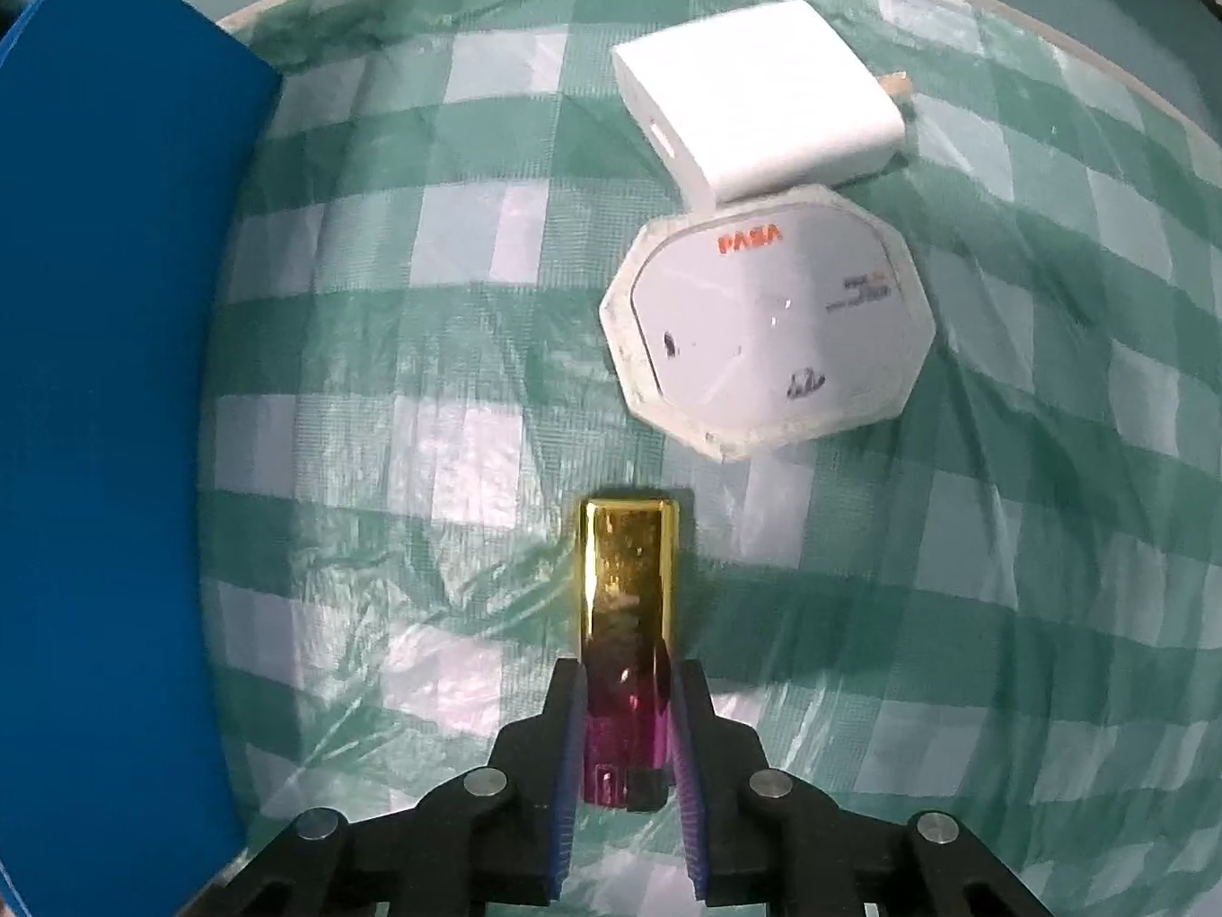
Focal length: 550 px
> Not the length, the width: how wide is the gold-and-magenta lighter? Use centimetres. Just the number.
1.9
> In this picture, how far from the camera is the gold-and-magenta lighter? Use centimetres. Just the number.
11.6
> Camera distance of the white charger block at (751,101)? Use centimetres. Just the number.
8.5
